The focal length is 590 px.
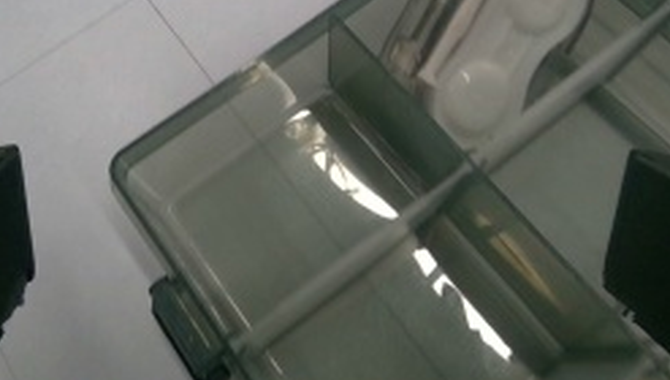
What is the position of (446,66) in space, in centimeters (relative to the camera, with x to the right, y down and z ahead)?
(2.7, -3.0, 14.6)

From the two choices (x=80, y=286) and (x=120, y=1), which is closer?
(x=80, y=286)

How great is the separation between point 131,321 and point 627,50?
0.471ft

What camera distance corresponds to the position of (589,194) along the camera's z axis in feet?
0.56

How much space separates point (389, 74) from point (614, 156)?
3.00 inches

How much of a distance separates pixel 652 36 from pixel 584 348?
78mm

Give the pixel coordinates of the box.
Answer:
(446, 261)

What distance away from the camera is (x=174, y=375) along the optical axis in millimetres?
155

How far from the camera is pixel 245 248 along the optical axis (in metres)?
0.16

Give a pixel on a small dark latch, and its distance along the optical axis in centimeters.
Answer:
(183,335), 13.0 centimeters

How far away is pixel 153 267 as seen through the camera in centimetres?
16.3

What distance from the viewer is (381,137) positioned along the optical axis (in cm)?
17.1

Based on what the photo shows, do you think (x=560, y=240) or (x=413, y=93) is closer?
(x=413, y=93)

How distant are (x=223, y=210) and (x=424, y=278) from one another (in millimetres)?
58

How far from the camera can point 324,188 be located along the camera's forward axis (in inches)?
6.65

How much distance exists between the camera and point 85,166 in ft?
0.56

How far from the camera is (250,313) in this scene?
16.0 centimetres

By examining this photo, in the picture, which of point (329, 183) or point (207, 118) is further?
point (329, 183)

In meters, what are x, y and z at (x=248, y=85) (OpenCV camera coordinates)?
(-0.021, -0.025, 0.140)
